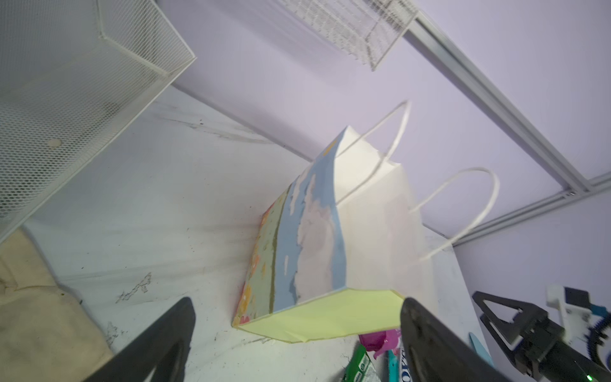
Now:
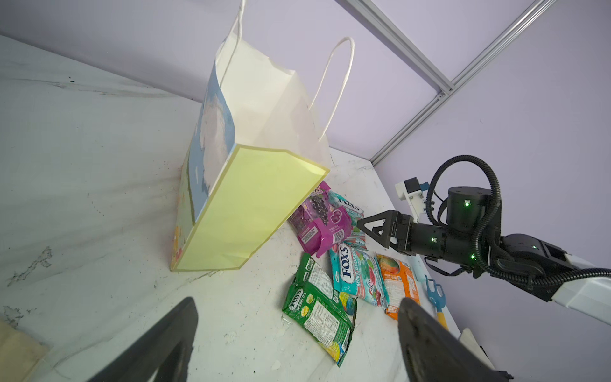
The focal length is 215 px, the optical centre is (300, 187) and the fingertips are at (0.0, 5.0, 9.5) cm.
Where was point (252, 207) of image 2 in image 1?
[333, 319]
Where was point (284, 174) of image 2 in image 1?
[377, 304]
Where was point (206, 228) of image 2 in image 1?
[281, 317]
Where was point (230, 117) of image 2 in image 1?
[342, 245]
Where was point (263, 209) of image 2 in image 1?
[341, 321]
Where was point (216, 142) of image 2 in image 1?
[319, 259]
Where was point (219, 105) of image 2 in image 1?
[331, 223]
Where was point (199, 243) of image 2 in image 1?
[268, 322]
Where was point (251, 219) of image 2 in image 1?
[325, 323]
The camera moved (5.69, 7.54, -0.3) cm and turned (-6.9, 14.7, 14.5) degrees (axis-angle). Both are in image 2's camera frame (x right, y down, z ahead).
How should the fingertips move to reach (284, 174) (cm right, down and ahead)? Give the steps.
Same point in image 1: (377, 304)
Lens distortion: small, but non-square pixels can throw off triangulation
Depth by eye ≈ 22.1 cm
Right of the camera = (x − centre x) × depth / focal length = (284 − 300) × 22.1 / 215 = -1.6 cm
Down from the camera = (y − centre y) × depth / focal length = (174 − 187) × 22.1 / 215 = -1.3 cm
Offset = (right, down, depth) − fingertips = (-1.6, -1.3, 22.1) − (0.0, 5.0, 9.5) = (-1.6, -6.3, 12.6) cm
Is that point where the fingertips would close? no
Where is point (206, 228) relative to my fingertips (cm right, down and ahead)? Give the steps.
Same point in image 1: (281, 317)
Lens distortion: small
Corrected for the turn = (281, 317) rotated by (6.9, -14.7, -14.5) degrees = (257, 295)
Shift in y = 295 − 228 = 67 px
Pixels from centre = 295 − 187 = 108 px
Depth = (focal length × move down − pixels from centre × move ahead) / shift = (215 × 7.54 − 108 × (-0.3)) / 67 = (1621.1 − (-32.4)) / 67 = 1653.5 / 67 = 24.7 cm
Right of the camera ≈ -10.8 cm
Down from the camera ≈ 4.3 cm
Offset = (right, down, depth) − fingertips = (-10.8, 4.3, 24.7) − (0.0, 5.0, 9.5) = (-10.8, -0.7, 15.2) cm
Is that point where the fingertips would close? no
